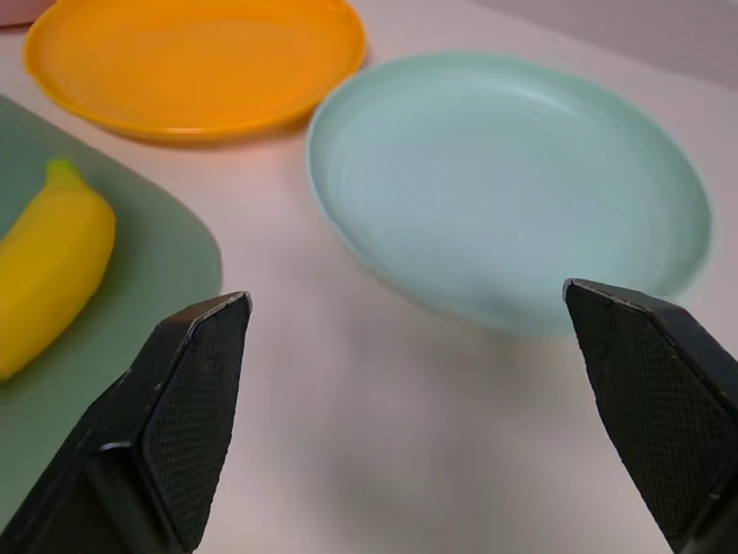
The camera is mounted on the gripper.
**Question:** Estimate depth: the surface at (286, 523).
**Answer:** 138 mm.

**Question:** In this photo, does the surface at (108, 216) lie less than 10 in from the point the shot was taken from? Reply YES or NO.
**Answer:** YES.

